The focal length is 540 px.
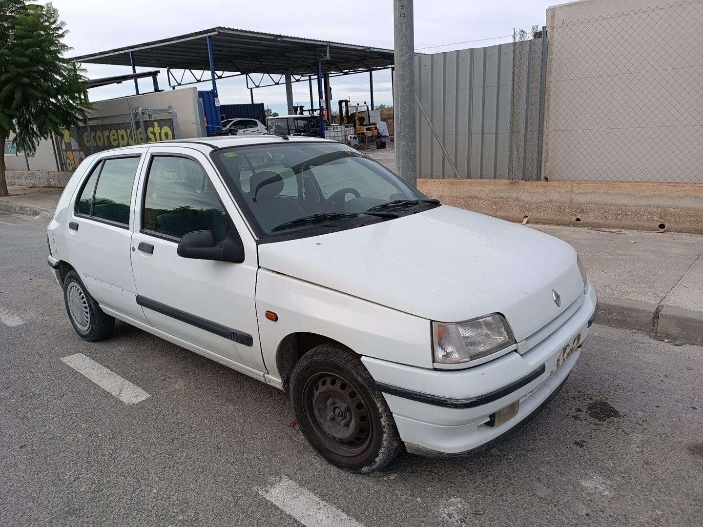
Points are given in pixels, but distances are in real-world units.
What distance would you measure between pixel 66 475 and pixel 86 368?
4.81 ft

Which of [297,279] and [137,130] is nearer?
[297,279]

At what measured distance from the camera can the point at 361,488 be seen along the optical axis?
8.70 feet

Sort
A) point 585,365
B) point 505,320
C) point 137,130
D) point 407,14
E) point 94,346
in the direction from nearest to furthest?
1. point 505,320
2. point 585,365
3. point 94,346
4. point 407,14
5. point 137,130

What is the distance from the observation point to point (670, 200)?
666cm

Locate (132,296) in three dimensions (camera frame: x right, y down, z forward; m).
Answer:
(-1.58, 0.24, 3.85)

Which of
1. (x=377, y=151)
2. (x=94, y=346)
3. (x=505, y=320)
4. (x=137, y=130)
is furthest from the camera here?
(x=377, y=151)

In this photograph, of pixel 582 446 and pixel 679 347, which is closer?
pixel 582 446

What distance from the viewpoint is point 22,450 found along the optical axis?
3100 mm

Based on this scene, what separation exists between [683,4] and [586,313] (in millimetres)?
5495

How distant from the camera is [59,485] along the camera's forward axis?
277 centimetres

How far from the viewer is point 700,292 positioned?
4.67m

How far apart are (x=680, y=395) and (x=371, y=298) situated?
7.48 feet

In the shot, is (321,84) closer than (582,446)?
No

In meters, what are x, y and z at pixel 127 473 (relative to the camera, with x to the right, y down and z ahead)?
(-1.19, 1.12, 2.85)

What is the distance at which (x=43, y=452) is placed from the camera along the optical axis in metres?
3.07

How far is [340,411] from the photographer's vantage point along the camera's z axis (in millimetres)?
2738

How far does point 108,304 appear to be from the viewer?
4270mm

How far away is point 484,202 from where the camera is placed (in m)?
8.13

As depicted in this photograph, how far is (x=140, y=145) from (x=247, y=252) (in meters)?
1.72

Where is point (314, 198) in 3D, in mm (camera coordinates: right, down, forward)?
(-233, -409, 3389)

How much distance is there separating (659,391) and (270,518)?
2.56 meters

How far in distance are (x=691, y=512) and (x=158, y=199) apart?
3439mm
